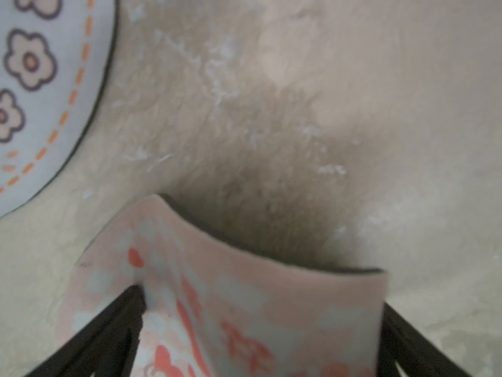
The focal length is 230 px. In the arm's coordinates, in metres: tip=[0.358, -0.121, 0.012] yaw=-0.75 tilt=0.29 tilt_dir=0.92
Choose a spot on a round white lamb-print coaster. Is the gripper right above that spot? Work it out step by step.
Round white lamb-print coaster: at (20, 34)
Going straight down, the gripper lands at: (248, 296)
Gap right in the picture: about -0.080 m
Gap up in the picture: about 0.096 m
Picture right, in the arm's axes = (cos(yaw), sin(yaw)) = (cos(-0.75), sin(-0.75)) = (0.732, -0.682)
Picture up, in the arm's axes = (-sin(yaw), cos(yaw)) = (0.682, 0.732)
Move = gap right * picture right + gap up * picture up = -0.080 * (0.732, -0.682) + 0.096 * (0.682, 0.732) = (0.007, 0.125) m
New position = tip + move = (0.358, -0.121) + (0.007, 0.125) = (0.365, 0.004) m
Distance to move = sqrt(0.007^2 + 0.125^2) = 0.125 m
Lined up (within 0.02 m)? 0.125 >= 0.02, so no
